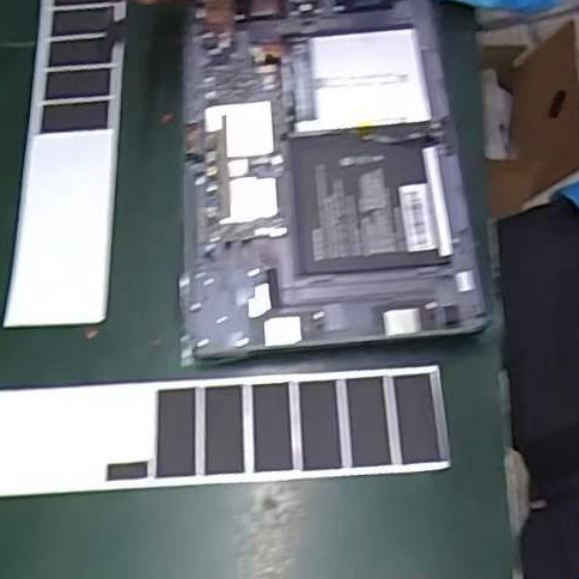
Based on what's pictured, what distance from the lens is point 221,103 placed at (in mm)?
447

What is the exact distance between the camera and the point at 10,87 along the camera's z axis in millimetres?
500

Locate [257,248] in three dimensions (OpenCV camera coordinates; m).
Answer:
(-0.019, -0.025, 0.412)

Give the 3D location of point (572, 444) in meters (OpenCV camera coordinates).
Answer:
(0.223, 0.122, 0.542)

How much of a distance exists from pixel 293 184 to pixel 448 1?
0.603 feet

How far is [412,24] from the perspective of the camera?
466 mm

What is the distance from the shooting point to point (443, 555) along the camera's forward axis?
0.360 metres

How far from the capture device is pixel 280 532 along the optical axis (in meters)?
0.369

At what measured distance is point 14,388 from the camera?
40.3 centimetres

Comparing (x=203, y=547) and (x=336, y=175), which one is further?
(x=336, y=175)

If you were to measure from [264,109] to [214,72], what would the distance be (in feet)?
0.149

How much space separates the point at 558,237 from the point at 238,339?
0.332 meters

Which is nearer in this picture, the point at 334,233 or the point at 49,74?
the point at 334,233

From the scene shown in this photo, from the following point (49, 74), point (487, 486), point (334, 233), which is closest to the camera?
point (487, 486)

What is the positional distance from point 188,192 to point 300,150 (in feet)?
0.247

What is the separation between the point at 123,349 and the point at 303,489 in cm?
13.1

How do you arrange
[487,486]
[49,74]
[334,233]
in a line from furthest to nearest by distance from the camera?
[49,74], [334,233], [487,486]

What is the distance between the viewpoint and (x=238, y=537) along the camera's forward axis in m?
0.372

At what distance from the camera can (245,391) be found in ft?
1.287

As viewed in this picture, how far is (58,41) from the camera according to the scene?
0.493 meters

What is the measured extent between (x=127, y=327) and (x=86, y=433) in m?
0.065

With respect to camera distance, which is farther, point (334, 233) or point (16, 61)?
point (16, 61)

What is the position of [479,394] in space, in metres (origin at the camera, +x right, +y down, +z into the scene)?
(0.107, 0.059, 0.387)
